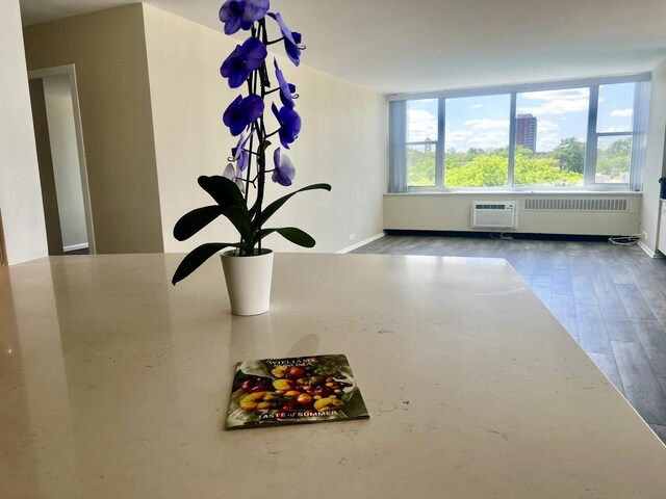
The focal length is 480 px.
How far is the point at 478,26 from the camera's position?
4184 millimetres

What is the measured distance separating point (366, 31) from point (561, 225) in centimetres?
475

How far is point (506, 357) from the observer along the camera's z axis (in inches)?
30.0

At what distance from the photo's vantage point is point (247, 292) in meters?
0.99

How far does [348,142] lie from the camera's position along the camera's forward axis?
266 inches

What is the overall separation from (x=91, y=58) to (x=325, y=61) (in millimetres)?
2562

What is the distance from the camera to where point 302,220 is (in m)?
5.63

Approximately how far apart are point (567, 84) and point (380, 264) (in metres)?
7.06

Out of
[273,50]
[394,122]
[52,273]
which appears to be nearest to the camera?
[52,273]

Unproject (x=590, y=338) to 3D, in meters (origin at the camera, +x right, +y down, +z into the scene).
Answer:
(1.74, 0.60, 3.23)

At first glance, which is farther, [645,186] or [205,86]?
[645,186]

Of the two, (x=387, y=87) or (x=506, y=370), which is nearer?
(x=506, y=370)

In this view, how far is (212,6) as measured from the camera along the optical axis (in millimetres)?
3523

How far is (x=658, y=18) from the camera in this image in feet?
13.5

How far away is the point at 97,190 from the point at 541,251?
5528mm

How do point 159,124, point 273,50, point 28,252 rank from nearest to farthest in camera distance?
point 28,252 → point 159,124 → point 273,50

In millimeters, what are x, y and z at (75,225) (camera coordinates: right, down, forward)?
(-3688, -350, 6871)

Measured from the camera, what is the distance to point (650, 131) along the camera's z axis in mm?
6445

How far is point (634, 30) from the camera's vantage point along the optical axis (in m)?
4.52

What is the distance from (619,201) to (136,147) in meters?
6.56

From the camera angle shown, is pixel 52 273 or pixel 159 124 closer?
pixel 52 273

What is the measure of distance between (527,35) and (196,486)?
199 inches

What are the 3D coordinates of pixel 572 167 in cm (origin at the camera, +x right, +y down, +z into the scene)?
(370, -126, 739)
